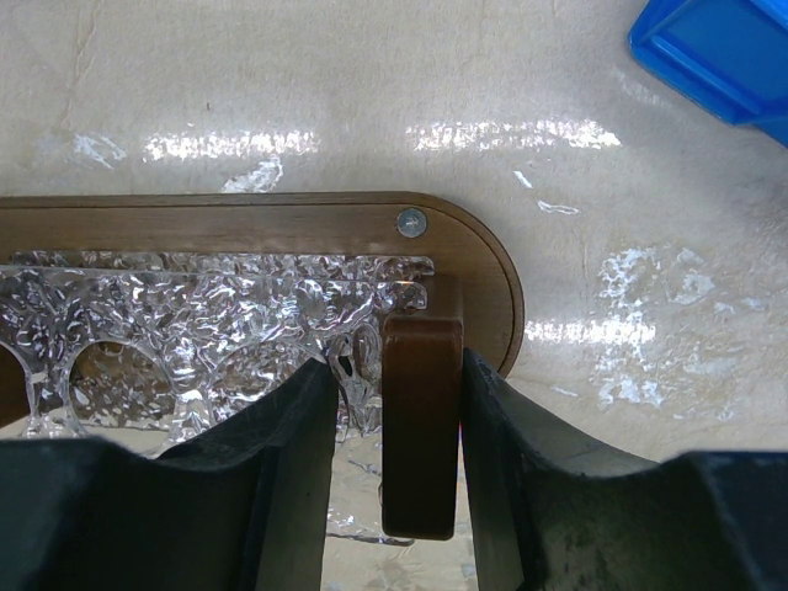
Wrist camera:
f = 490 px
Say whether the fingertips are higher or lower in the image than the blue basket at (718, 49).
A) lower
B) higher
A
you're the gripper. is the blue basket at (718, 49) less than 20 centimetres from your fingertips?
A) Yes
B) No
A
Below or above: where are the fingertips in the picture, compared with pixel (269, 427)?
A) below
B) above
B
